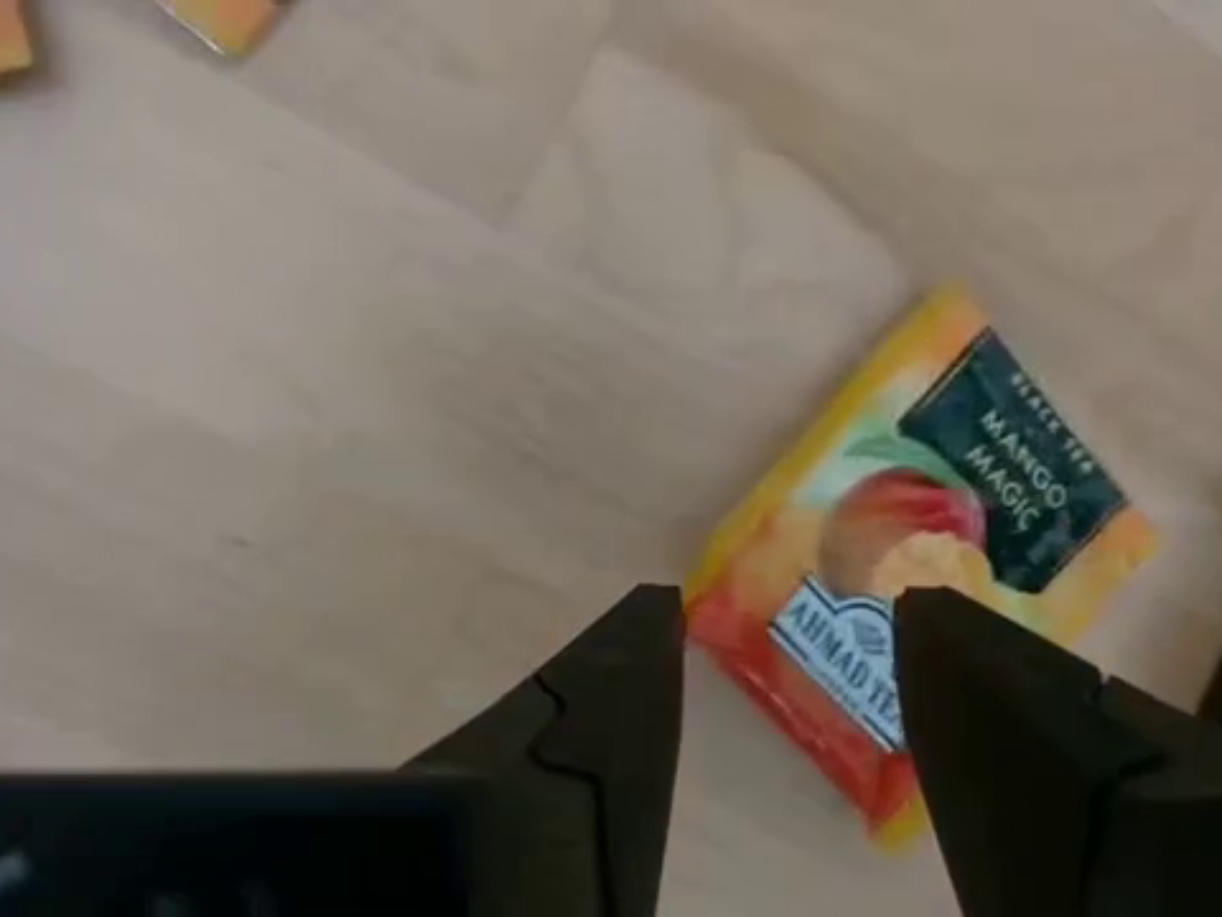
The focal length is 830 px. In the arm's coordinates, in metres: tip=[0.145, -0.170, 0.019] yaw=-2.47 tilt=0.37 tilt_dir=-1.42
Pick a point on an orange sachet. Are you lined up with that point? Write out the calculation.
Orange sachet: pixel (925, 554)
Spot straight below the gripper: (751, 578)
Error right in the picture ~ 0.028 m
Error up in the picture ~ 0.003 m
Picture right, in the arm's axes = (cos(yaw), sin(yaw)) = (cos(-2.47), sin(-2.47)) = (-0.783, -0.622)
Picture up, in the arm's axes = (-sin(yaw), cos(yaw)) = (0.622, -0.783)
Move = error right * picture right + error up * picture up = 0.028 * (-0.783, -0.622) + 0.003 * (0.622, -0.783) = (-0.020, -0.020) m
Target = tip + move = (0.145, -0.170) + (-0.020, -0.020) = (0.125, -0.190) m
Length of the move = sqrt((-0.020)**2 + (-0.020)**2) = 0.028 m
Lined up (within 0.02 m)? 0.028 >= 0.02, so no
